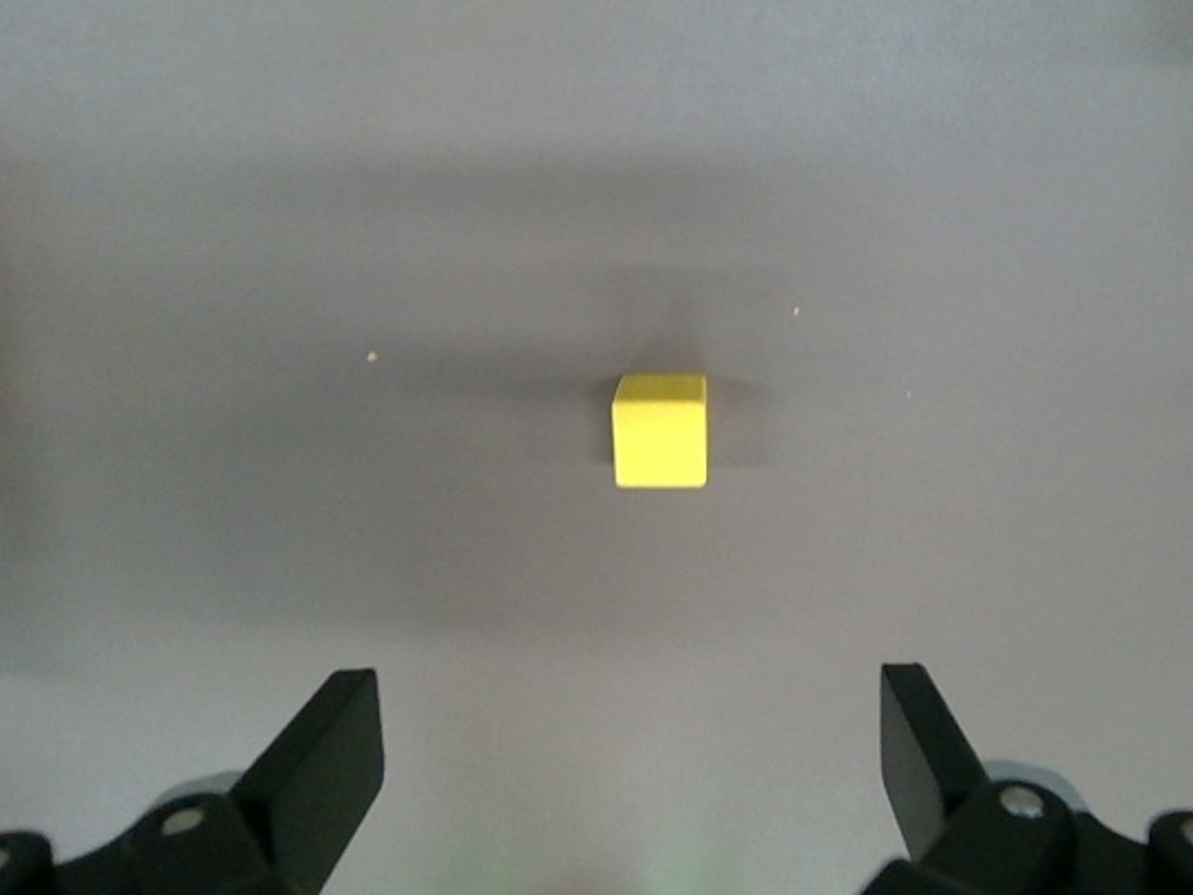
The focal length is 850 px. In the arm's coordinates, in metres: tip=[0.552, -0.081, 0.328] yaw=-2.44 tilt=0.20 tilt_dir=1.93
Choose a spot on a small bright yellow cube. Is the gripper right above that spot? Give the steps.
Small bright yellow cube: pixel (661, 411)
Where the gripper would land: (700, 304)
Offset right in the picture ≈ -0.019 m
Offset up in the picture ≈ -0.047 m
Picture right, in the arm's axes = (cos(yaw), sin(yaw)) = (cos(-2.44), sin(-2.44)) = (-0.764, -0.645)
Picture up, in the arm's axes = (-sin(yaw), cos(yaw)) = (0.645, -0.764)
Move = offset right × picture right + offset up × picture up = -0.019 × (-0.764, -0.645) + (-0.047) × (0.645, -0.764) = (-0.016, 0.048) m
Target = tip + move = (0.552, -0.081) + (-0.016, 0.048) = (0.536, -0.033) m
Distance to move = √((-0.016)² + 0.048²) = 0.051 m
Lined up (within 0.02 m)? 0.051 ≥ 0.02, so no
